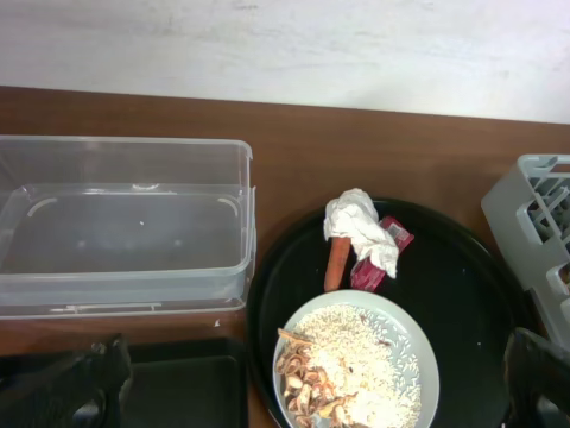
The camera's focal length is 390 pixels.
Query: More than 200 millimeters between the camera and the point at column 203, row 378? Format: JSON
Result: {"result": true}
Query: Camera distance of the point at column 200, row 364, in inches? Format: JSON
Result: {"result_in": 17.1}
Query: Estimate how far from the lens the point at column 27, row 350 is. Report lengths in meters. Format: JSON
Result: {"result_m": 0.442}
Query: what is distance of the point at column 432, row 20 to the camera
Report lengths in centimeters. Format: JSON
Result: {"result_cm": 57.4}
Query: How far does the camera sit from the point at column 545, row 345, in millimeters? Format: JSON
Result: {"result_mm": 77}
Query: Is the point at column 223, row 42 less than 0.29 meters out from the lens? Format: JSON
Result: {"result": false}
